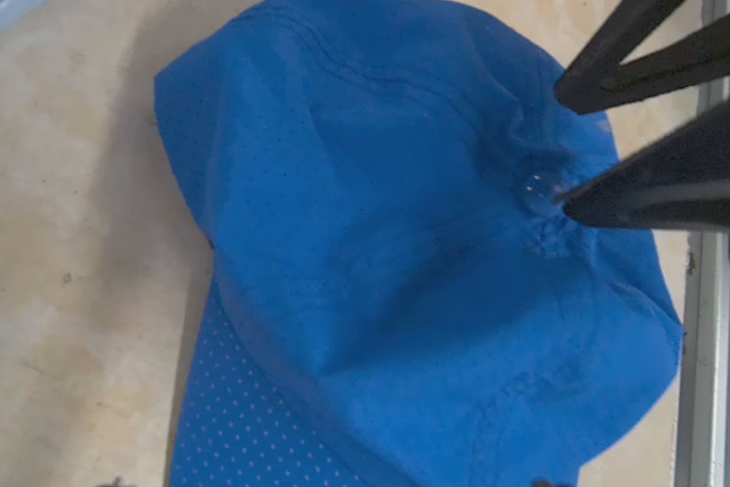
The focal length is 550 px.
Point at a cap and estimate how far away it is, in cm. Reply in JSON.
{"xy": [364, 219], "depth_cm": 15.8}
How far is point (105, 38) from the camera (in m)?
0.197
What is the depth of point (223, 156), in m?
0.150
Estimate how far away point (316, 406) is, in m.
0.140
